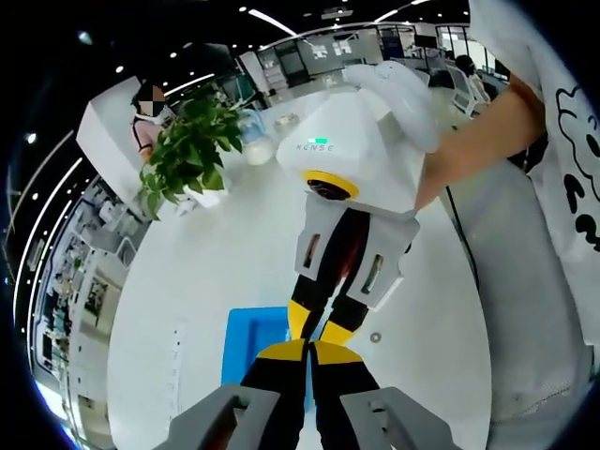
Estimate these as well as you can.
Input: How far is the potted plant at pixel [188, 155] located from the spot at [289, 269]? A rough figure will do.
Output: Close to 368 mm.
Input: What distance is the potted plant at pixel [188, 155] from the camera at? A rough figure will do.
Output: Estimated at 382 mm.
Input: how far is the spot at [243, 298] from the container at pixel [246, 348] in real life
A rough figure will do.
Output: My estimate is 105 mm.
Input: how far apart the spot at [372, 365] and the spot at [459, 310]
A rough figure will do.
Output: Just about 157 mm.
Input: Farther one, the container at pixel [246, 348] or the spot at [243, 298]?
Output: The spot at [243, 298] sits farther back.
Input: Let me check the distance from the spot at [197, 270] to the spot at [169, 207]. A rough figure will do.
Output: Approximately 587 mm.
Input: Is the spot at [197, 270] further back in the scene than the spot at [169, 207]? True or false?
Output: False
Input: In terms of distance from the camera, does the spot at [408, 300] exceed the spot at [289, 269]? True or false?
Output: False
